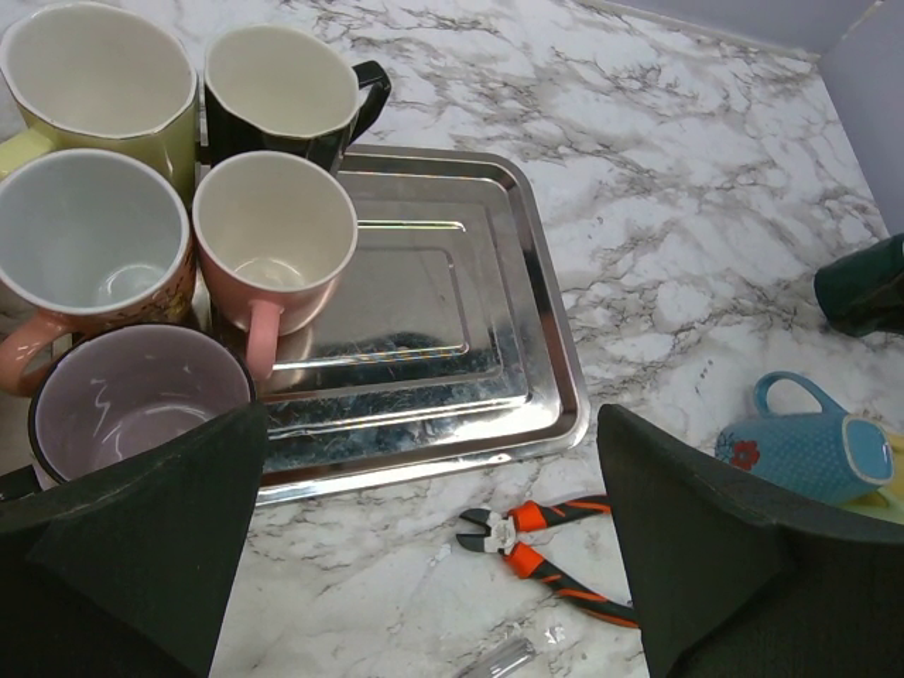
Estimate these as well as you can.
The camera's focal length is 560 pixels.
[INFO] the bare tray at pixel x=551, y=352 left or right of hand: right
